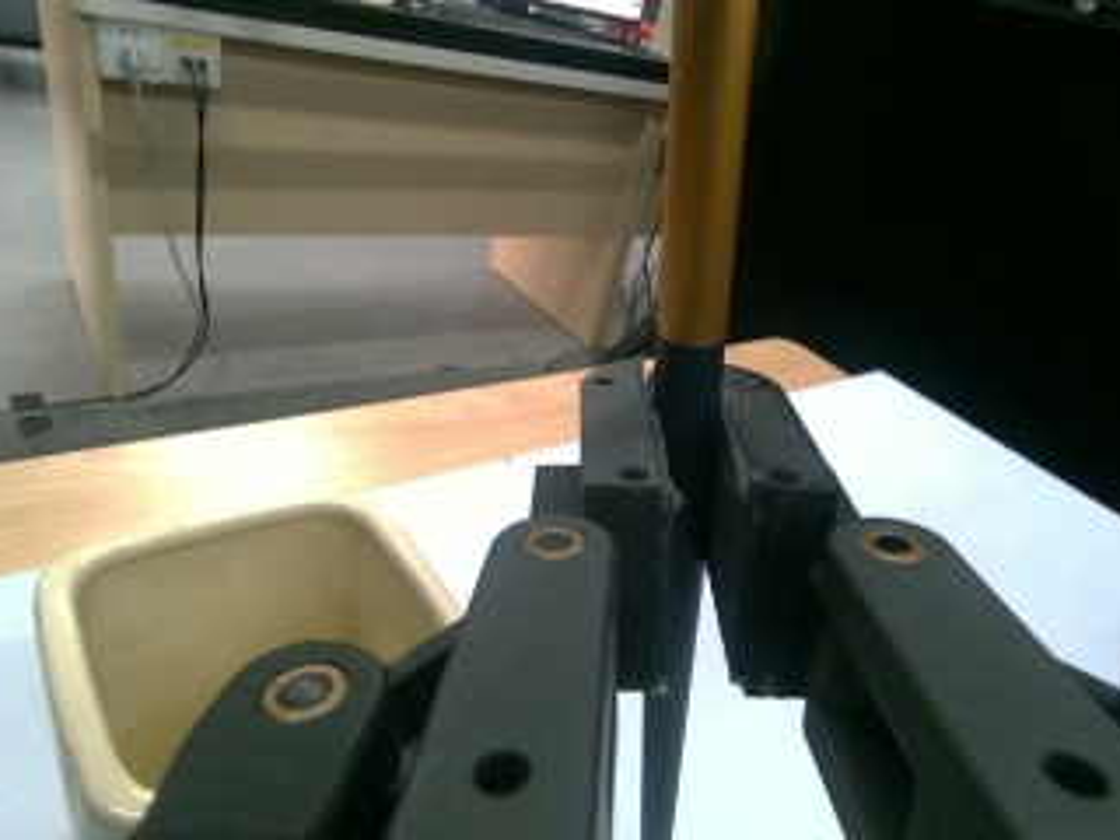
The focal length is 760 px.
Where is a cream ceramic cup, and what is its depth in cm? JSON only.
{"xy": [169, 607], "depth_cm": 19.5}
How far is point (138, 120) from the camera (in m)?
1.263
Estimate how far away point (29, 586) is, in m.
0.291
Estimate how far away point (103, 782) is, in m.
0.133
